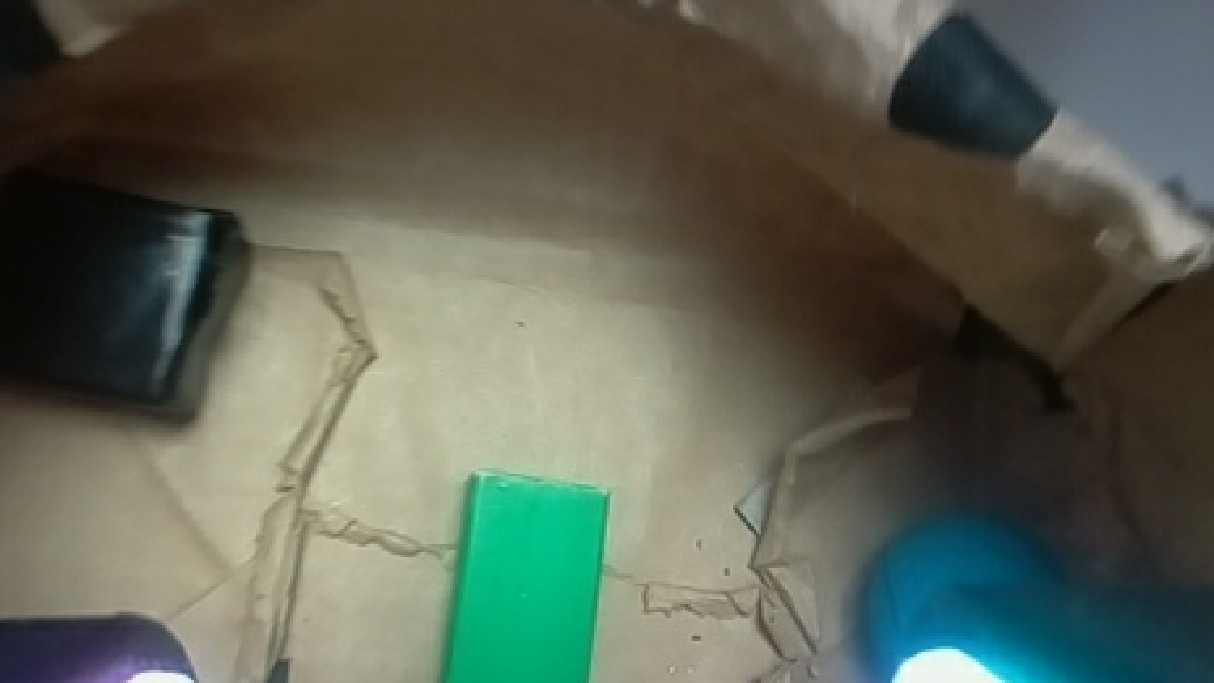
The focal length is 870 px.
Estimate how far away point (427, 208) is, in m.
0.202
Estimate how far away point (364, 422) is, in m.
0.192
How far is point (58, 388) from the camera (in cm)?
17.6
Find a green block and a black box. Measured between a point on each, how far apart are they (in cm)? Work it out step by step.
Green block: at (524, 631), depth ≈ 17.4 cm
Black box: at (100, 297), depth ≈ 17.7 cm
Difference across the image ≈ 11.1 cm
Depth difference = 17.7 − 17.4 = 0.3 cm
Distance = √(difference across the image² + depth difference²) = √(11.1² + 0.3²) = 11.1 cm
